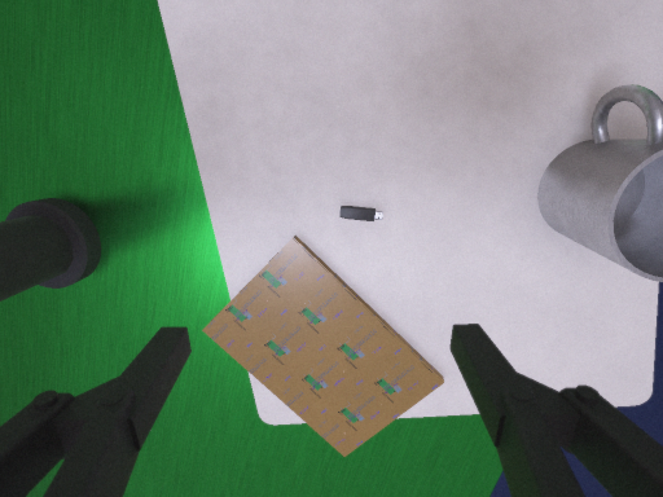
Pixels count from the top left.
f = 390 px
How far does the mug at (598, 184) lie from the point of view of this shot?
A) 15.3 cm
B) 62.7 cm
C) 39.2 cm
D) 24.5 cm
D
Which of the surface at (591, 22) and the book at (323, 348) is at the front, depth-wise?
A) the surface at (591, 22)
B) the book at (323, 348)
A
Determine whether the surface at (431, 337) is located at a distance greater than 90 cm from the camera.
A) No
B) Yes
A
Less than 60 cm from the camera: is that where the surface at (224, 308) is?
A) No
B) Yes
B
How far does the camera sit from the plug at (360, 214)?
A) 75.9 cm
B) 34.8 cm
B
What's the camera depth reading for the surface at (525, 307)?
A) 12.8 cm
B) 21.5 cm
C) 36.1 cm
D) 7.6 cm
C
